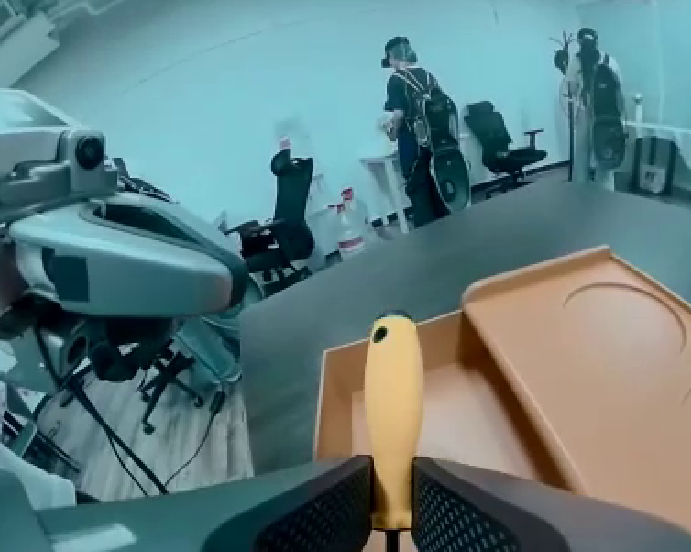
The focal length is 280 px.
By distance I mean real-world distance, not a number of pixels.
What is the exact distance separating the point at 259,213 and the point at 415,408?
2716 mm

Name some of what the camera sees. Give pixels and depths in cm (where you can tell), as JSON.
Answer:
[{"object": "person", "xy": [409, 105]}, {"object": "orange box", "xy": [334, 400], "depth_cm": 19.0}, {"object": "orange lid", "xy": [658, 387]}, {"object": "screwdriver", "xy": [393, 387], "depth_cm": 10.7}]

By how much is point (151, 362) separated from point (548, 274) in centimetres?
186.9

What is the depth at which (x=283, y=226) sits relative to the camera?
1920mm

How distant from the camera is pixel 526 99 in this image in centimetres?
271.3

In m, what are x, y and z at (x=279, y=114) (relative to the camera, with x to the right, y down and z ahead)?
(-0.610, -1.428, 2.365)

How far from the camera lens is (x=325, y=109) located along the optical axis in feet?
7.97

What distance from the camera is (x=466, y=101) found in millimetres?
2630

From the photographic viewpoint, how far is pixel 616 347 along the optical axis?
4.14 inches

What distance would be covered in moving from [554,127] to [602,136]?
3.980 feet

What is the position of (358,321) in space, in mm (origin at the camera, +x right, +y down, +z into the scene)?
(15, 56, 335)

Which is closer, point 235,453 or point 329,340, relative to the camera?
point 329,340

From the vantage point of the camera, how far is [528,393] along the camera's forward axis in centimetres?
11.0

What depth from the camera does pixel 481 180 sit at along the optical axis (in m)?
2.79

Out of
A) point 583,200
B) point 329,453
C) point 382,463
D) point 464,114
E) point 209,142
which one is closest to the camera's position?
point 382,463

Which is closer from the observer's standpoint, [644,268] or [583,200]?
[644,268]

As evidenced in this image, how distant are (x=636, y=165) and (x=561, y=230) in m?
3.53

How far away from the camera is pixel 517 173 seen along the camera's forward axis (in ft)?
8.43
